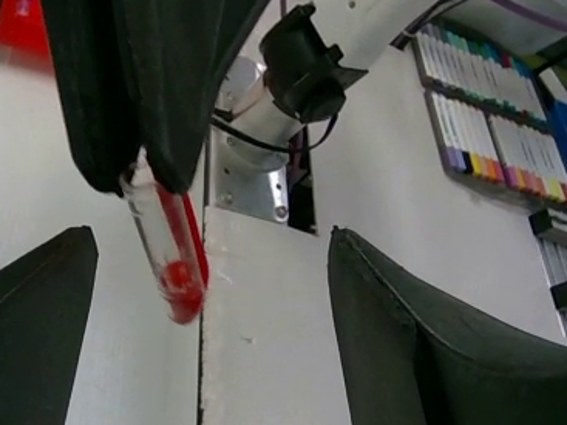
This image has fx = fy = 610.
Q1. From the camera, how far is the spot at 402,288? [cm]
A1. Looks like 10.4 cm.

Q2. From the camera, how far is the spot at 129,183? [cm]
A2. Looks like 11.2 cm.

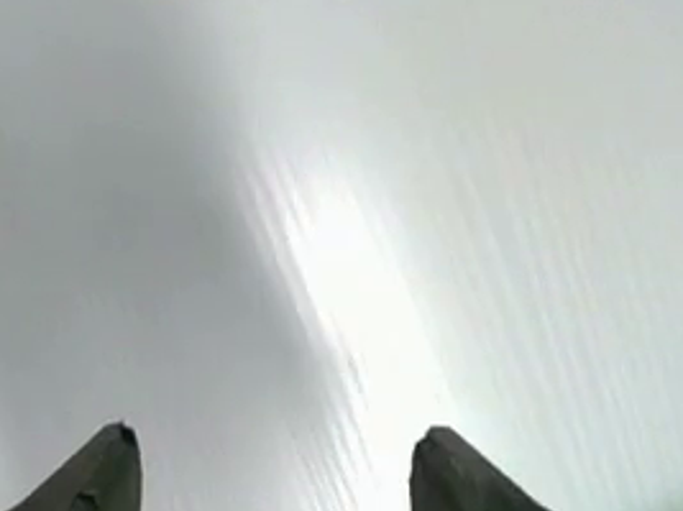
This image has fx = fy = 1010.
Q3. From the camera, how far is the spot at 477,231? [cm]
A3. Looks like 33.1 cm.

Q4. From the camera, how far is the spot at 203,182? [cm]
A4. Looks like 32.2 cm.

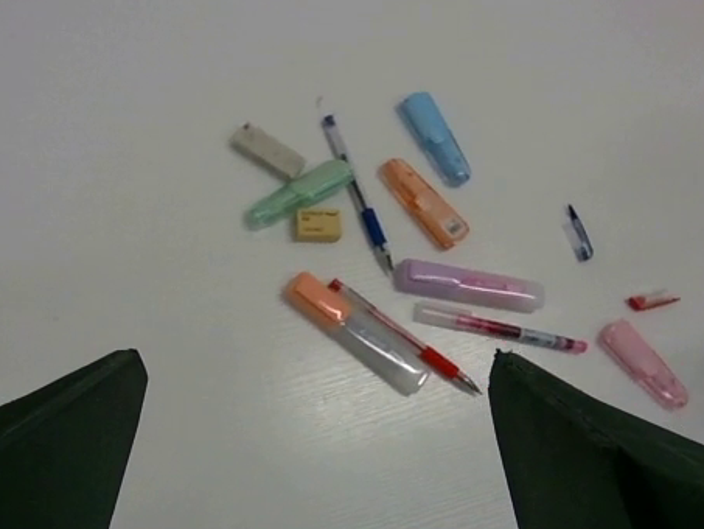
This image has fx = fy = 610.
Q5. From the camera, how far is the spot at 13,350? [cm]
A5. Looks like 37.6 cm.

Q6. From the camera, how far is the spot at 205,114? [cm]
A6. Looks like 46.5 cm.

